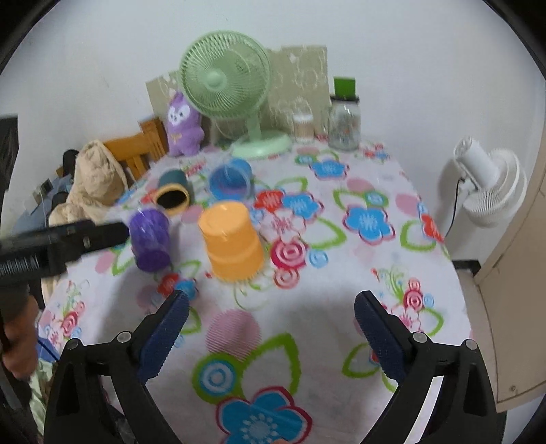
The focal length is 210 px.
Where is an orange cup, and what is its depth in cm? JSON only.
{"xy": [232, 241], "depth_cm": 20.1}
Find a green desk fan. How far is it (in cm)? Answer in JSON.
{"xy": [224, 73], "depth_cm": 31.6}
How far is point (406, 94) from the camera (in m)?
0.42
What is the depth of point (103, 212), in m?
0.60
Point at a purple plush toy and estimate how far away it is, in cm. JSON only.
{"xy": [184, 131], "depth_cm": 53.2}
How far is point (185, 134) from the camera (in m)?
0.54
